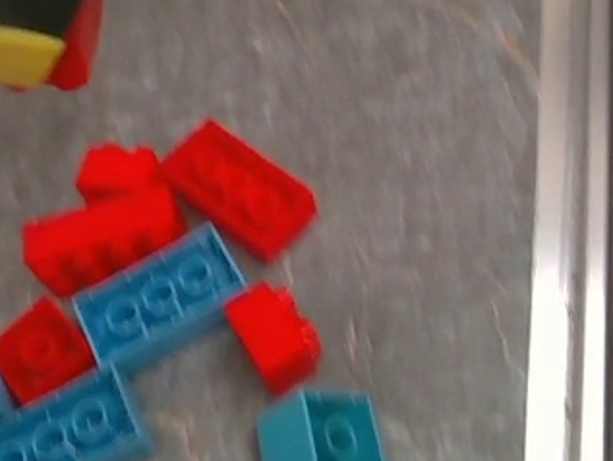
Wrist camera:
Q: If the blue brick at x=163, y=301 were shoved straight toward the light blue lego at x=321, y=450, which way would it slide in the camera's view, left or right?
A: right
Q: Suppose the blue brick at x=163, y=301 is moved to where the light blue lego at x=321, y=450 now sits. Which way does it go in the image, left or right?
A: right
